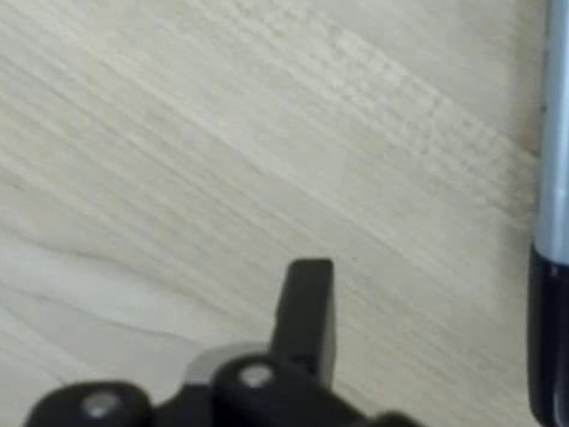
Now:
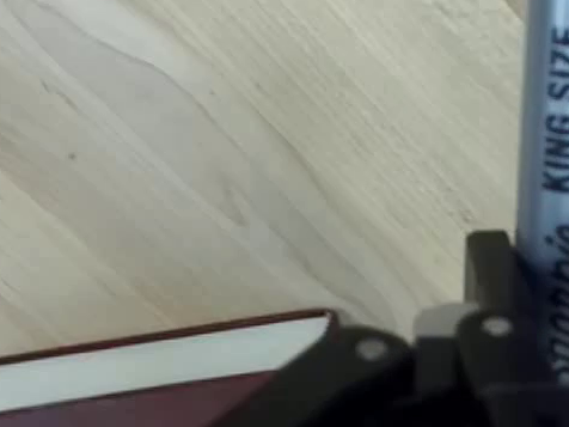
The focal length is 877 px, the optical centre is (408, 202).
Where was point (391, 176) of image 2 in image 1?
[478, 401]
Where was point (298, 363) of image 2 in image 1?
on the gripper
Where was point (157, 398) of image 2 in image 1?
out of view
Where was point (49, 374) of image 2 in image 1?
out of view
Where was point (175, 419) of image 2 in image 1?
out of view
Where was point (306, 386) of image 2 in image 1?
on the gripper
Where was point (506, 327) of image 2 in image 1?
on the gripper
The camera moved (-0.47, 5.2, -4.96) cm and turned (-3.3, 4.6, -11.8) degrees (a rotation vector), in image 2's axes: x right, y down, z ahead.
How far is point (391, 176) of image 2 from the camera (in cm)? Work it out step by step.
In image 1: (478, 401)
Lens distortion: small
Corrected for the turn = (478, 401) rotated by (3.3, -4.6, 11.8) degrees = (371, 351)
Shift in y = 351 - 176 = 175 px
Pixels from centre = 351 - 202 = 149 px
Depth = (focal length · move down - pixels from centre · move ahead) / shift = (877 · 5.2 - 149 · (-4.96)) / 175 = (4560.4 - (-739.04)) / 175 = 5299.44 / 175 = 30.3 cm
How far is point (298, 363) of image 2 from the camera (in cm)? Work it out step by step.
In image 1: it moves with the camera, so can't triangulate
Depth ≈ 11.7 cm
